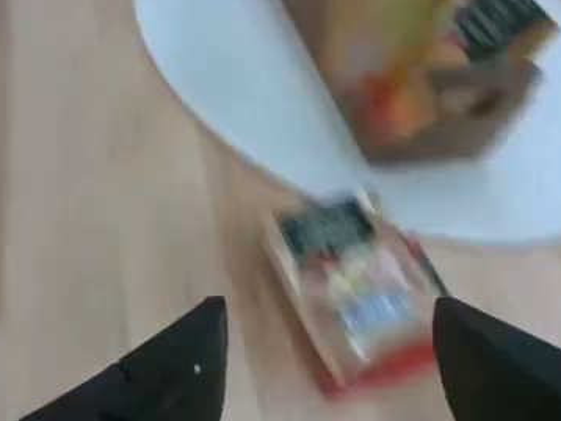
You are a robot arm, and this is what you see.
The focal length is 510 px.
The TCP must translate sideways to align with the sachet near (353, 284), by 2 cm to the right.
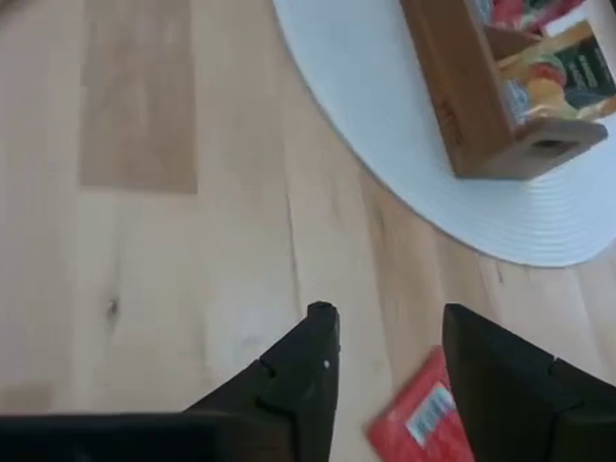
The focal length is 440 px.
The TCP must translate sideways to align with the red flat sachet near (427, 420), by 3 cm to the right.
